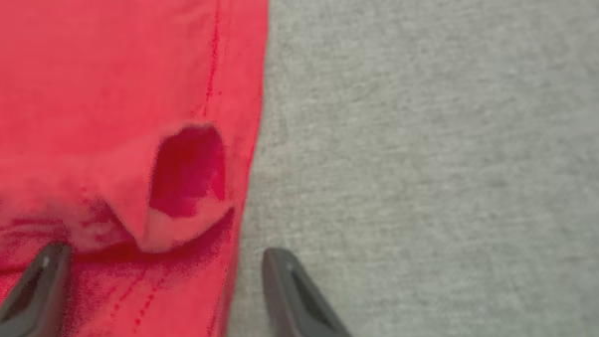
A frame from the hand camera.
Query: For this image, is the surface at 226,320 less than 5 cm away from the camera?
Options: No | Yes
Result: No
Query: How much distance separates the camera from the surface at 577,291?
Options: 6.4 cm | 2.3 cm | 3.8 cm | 10.7 cm
Result: 10.7 cm
Query: What's the distance from my viewpoint to the surface at 502,152?
Options: 25.7 cm | 12.7 cm
Result: 12.7 cm
Query: At what distance from the camera does the surface at 355,223 appear?
Options: 7.6 cm | 11.7 cm | 4.9 cm
Result: 11.7 cm
Query: Which is nearer in depth, the surface at 417,298 or the surface at 358,51?
Options: the surface at 358,51 | the surface at 417,298
Result: the surface at 417,298
